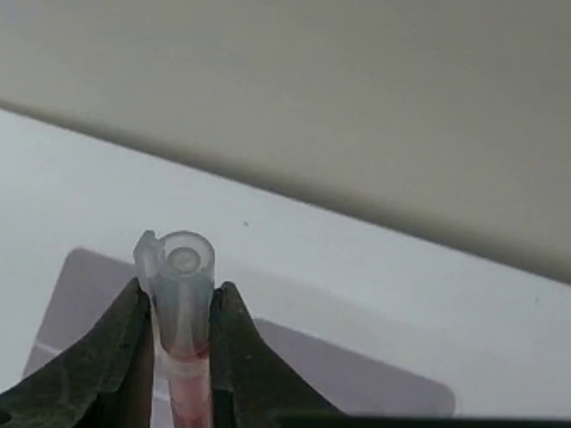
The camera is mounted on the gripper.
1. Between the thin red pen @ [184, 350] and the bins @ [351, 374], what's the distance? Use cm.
16.1cm
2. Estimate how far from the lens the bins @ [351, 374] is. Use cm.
29.4cm
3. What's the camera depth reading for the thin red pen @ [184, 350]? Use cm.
14.6cm
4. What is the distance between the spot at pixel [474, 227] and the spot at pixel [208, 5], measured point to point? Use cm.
22.7cm
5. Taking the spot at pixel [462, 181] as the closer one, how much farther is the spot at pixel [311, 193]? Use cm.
7.5cm
